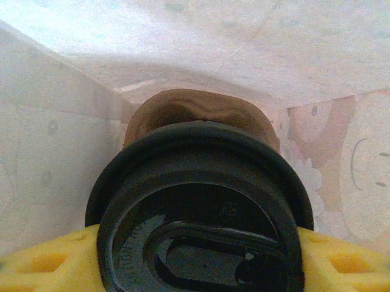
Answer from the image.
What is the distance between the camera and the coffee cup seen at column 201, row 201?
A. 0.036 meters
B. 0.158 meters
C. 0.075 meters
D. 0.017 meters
C
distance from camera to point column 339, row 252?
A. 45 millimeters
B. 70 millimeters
B
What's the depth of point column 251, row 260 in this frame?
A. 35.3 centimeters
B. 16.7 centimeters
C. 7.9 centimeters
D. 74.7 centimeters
C
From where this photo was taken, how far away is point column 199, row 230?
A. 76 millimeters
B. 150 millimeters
A
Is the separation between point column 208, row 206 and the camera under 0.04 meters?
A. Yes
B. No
B
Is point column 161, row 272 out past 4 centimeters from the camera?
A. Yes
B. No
A
